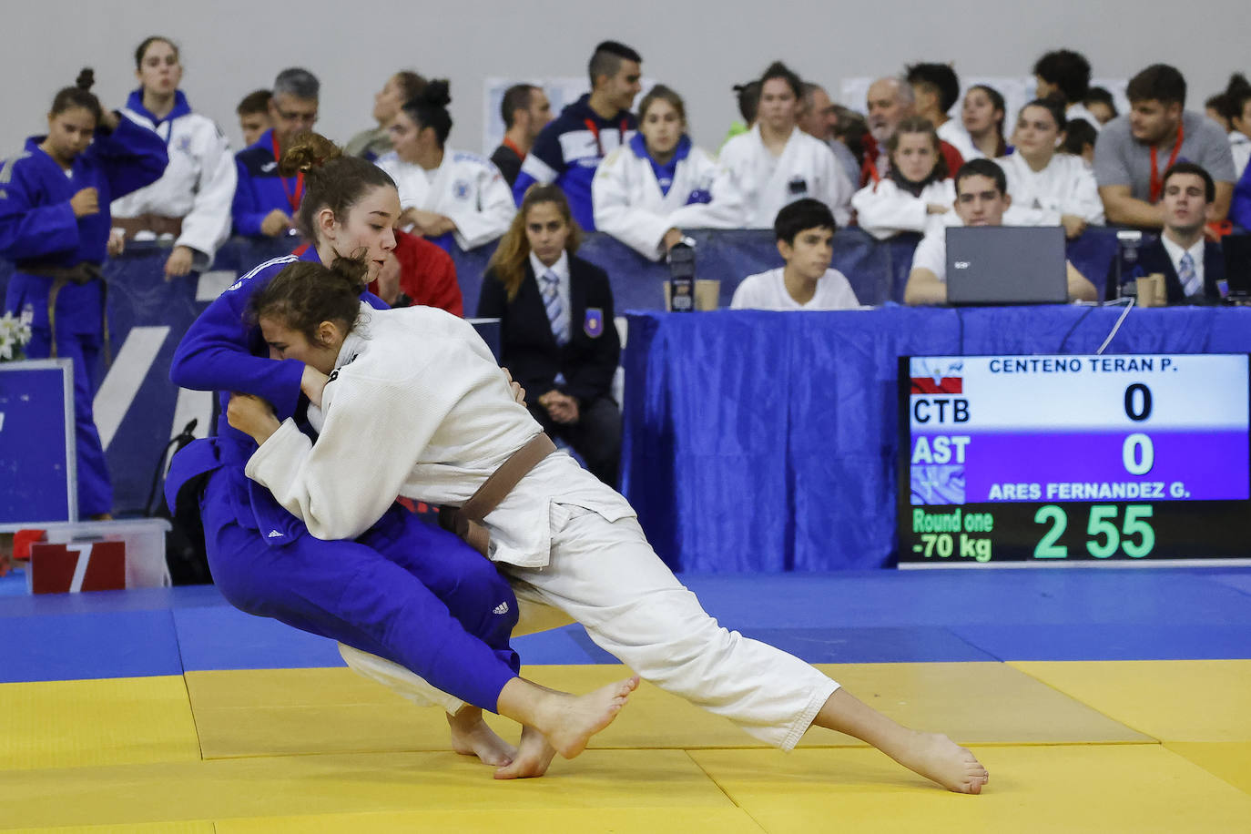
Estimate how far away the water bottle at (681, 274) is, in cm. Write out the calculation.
Opposite edges: (681, 237), (681, 312)
Physical size ~ 29.1 cm
Apparent size = 312 - 237 = 75 px
Focal length ~ 3030 px
Distance = focal length * physical size / apparent size = 3030 * 29.1 / 75 = 1175.6 cm
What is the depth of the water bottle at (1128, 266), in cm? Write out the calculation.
Opposite edges: (1129, 230), (1129, 297)
Physical size ~ 27.6 cm
Apparent size = 297 - 230 = 67 px
Distance = focal length * physical size / apparent size = 3030 * 27.6 / 67 = 1248.2 cm
